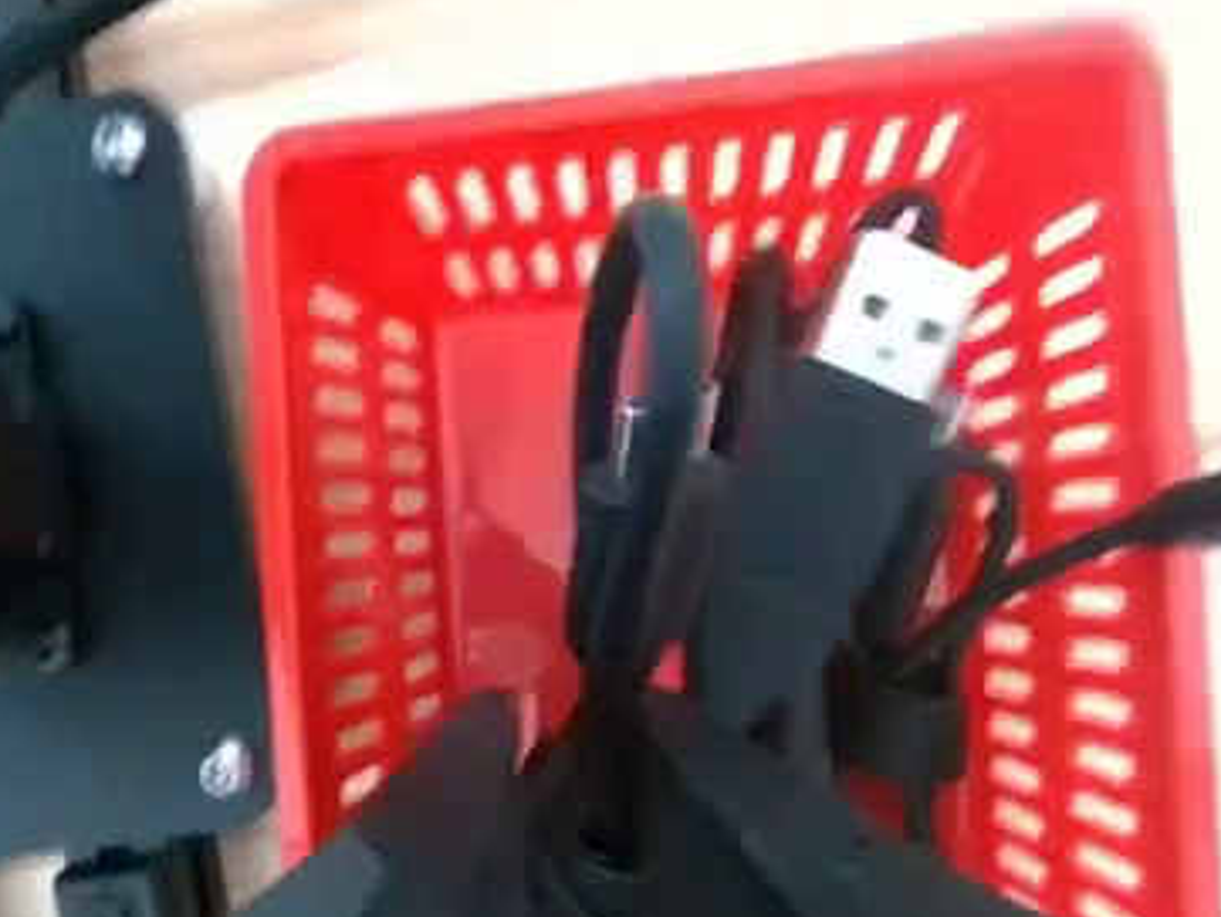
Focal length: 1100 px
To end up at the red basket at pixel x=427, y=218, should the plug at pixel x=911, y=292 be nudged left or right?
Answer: left
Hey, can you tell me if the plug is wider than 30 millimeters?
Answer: no
